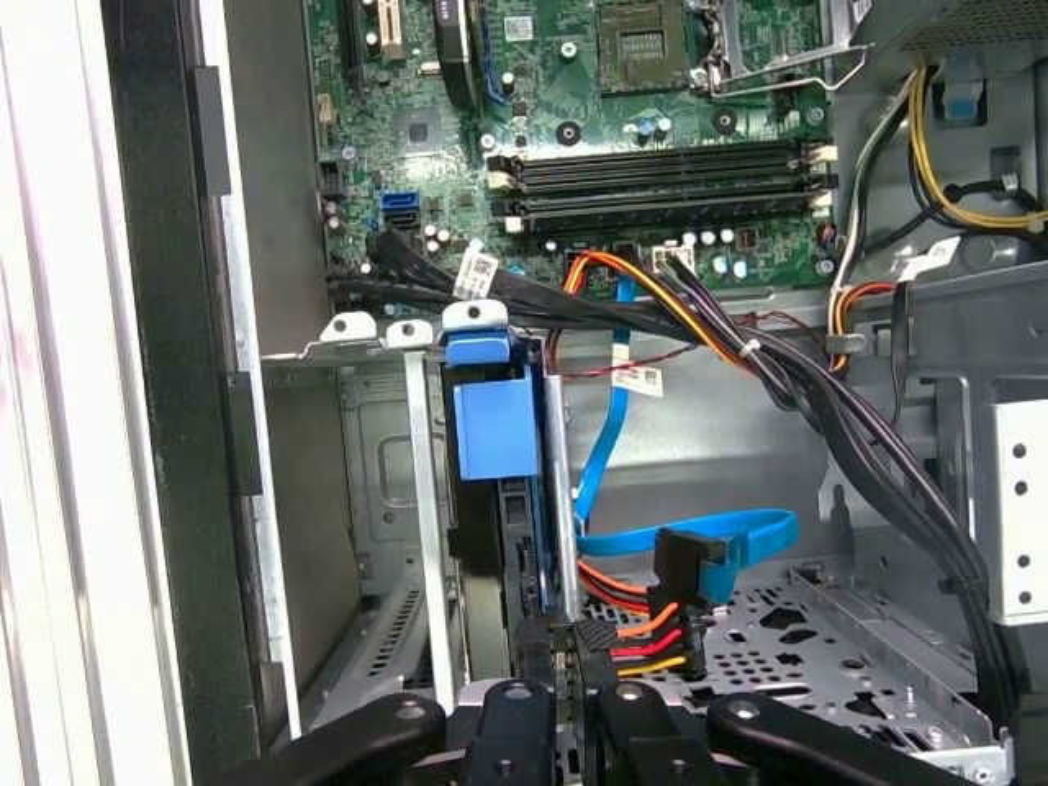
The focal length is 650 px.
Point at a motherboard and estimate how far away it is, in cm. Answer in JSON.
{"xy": [533, 130], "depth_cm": 31.0}
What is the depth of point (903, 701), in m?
0.215
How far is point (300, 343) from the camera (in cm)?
24.5
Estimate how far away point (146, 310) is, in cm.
15.8
